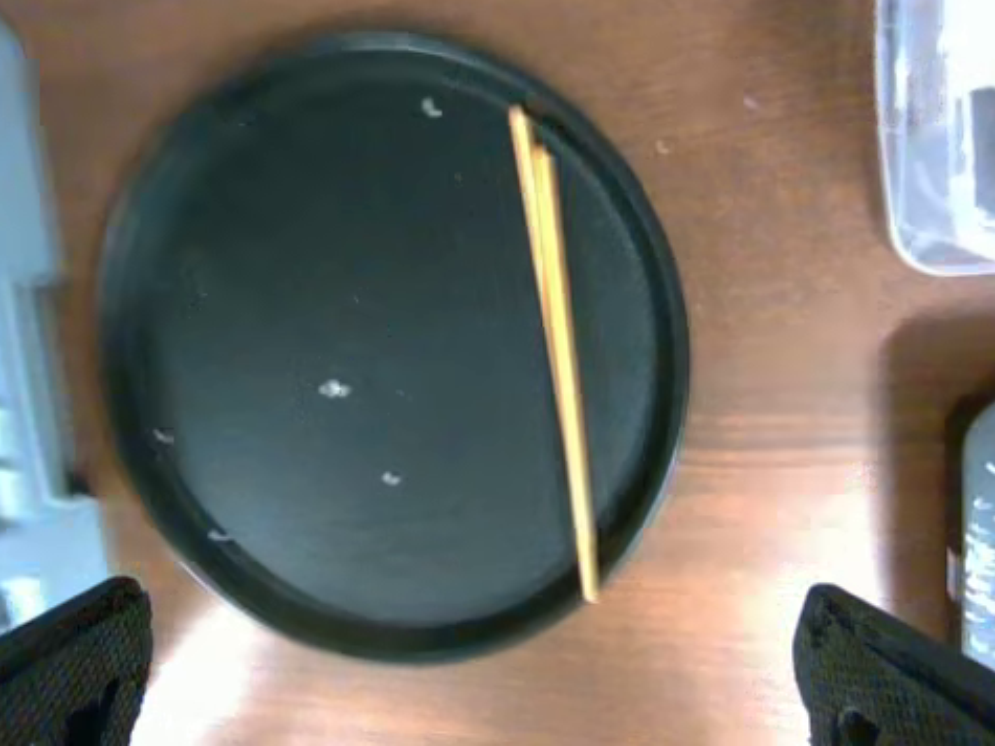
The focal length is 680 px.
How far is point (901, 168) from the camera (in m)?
0.32
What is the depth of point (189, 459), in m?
0.45
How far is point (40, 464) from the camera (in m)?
0.44
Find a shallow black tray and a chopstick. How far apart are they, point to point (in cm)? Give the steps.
Shallow black tray: at (329, 371), depth ≈ 41.6 cm
Chopstick: at (539, 181), depth ≈ 36.2 cm
Gap across the image ≈ 15.9 cm
Depth gap = 41.6 − 36.2 = 5.4 cm
Straight-line distance = √(gap across the image² + depth gap²) = √(15.9² + 5.4²) = 16.8 cm
